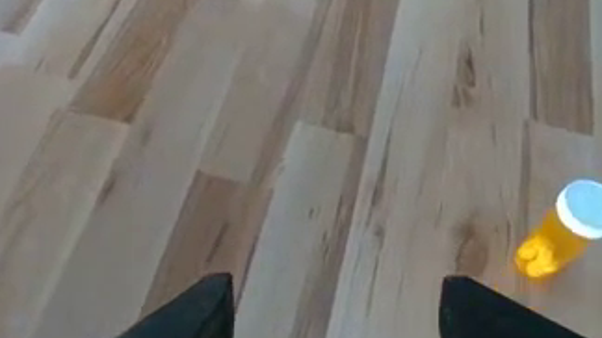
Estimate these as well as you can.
Q1. Does pixel column 287, row 130 appear deeper in the image than pixel column 573, row 30? Answer in JSON.
A1. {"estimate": false}

Q2. What depth would a depth sensor at the camera report for pixel column 157, row 32? (in centimeters) No need to be exact. Answer in JSON.
A2. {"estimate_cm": 38}

Q3. Estimate how far from the lens pixel column 554, row 283 is. (in centimeters) No need to be exact. Answer in JSON.
A3. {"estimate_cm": 31}

Q4. What is the depth value of pixel column 164, row 75? (in centimeters) No need to be exact. Answer in JSON.
A4. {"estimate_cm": 36}

